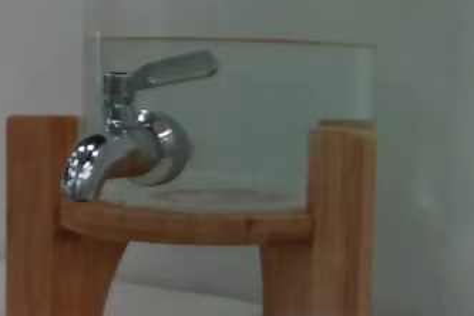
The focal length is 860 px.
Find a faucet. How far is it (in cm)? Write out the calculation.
Pixel: (144, 144)
Edges: (105, 111), (191, 148)
Size in pixels = sqrt((191 - 105)^2 + (148 - 111)^2) = 94 px
Real size ≈ 4.2 cm
Distance from the camera = focal length * real size / size in pixels = 860 * 4.2 / 94 = 38.4 cm
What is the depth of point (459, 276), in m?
0.56
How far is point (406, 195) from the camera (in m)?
0.57
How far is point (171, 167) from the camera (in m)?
0.38
